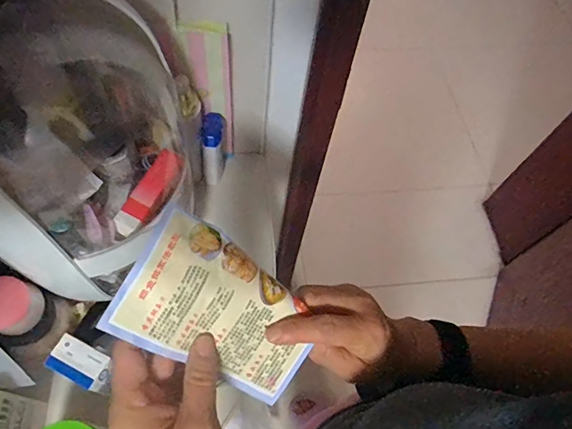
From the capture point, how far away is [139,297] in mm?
250

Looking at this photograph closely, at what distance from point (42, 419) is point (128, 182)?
0.30 m

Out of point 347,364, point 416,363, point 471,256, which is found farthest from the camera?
point 471,256

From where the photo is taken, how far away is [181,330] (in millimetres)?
265

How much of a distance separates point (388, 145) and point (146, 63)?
137.4cm

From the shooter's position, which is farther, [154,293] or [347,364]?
[347,364]

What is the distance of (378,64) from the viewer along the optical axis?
5.433 feet

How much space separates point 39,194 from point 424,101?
1534mm

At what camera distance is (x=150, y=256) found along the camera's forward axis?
254 millimetres

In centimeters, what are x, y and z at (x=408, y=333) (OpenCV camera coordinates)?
(10.4, 10.2, 37.2)

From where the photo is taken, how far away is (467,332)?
14.73 inches

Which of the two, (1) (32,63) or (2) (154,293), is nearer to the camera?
(2) (154,293)

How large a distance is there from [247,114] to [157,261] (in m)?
0.43

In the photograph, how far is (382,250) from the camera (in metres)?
1.56

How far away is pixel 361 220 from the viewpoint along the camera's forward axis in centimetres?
155.0

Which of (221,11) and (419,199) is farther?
(419,199)

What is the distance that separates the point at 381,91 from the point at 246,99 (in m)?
1.20

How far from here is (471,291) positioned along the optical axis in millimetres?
1403

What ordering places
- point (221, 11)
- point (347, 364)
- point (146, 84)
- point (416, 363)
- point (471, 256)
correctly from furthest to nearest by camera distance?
point (471, 256) > point (221, 11) > point (146, 84) > point (416, 363) > point (347, 364)

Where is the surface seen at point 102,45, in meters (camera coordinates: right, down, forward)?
(-0.165, -0.152, 0.374)

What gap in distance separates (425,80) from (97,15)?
1.50 meters

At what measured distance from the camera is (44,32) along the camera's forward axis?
33.8 centimetres

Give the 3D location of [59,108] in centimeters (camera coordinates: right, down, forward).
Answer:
(-20.2, -9.5, 36.9)
